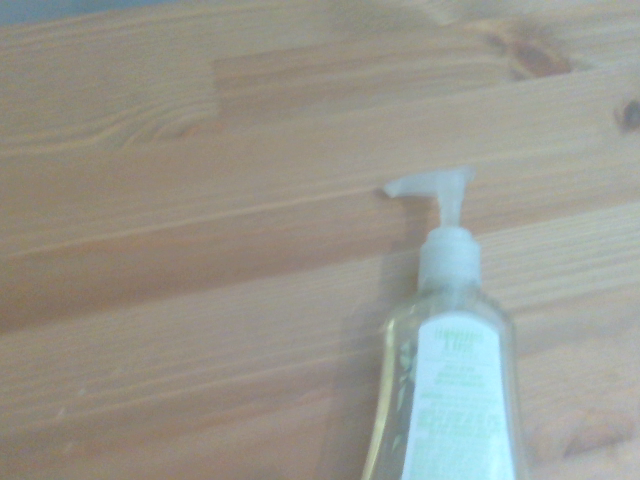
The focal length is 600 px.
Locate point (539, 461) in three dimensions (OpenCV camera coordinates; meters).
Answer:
(0.096, 0.093, 0.263)

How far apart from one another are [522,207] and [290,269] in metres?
0.123

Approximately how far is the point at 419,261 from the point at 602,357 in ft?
0.309

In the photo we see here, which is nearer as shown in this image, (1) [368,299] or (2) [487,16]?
(1) [368,299]

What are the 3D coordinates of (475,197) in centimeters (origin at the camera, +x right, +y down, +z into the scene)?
(8.1, -2.6, 31.1)

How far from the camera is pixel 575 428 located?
27.0cm

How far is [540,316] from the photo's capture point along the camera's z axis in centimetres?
28.9

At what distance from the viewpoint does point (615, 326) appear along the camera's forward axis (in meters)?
0.289

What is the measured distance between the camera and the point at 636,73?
0.349 m

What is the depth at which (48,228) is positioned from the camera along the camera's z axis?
0.947 ft

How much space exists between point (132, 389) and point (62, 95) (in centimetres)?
15.9

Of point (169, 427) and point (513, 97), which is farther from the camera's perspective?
point (513, 97)

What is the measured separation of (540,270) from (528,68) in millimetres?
122

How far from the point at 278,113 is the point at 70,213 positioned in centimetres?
11.6

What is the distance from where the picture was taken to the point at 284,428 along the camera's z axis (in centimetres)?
26.2

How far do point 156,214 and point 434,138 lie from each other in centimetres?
14.9

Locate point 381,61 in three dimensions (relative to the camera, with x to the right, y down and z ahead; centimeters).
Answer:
(3.6, -10.4, 33.9)

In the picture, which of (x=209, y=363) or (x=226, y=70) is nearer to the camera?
(x=209, y=363)

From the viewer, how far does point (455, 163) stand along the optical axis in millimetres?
318

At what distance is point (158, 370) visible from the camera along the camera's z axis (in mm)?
267

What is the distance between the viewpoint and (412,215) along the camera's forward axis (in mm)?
305
